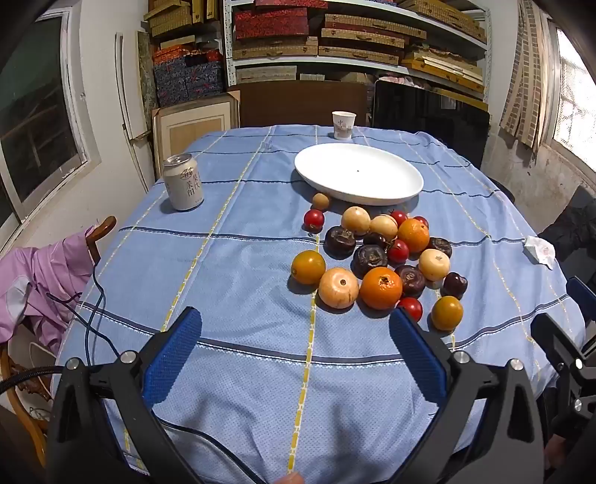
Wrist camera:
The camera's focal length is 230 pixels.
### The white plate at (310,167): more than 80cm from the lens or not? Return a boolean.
false

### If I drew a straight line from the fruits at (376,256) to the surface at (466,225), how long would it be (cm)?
23.8cm

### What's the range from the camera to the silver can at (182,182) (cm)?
33.3cm

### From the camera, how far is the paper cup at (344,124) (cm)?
59.5cm

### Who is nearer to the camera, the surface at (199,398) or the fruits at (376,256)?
the surface at (199,398)

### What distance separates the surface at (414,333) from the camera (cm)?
8.3cm

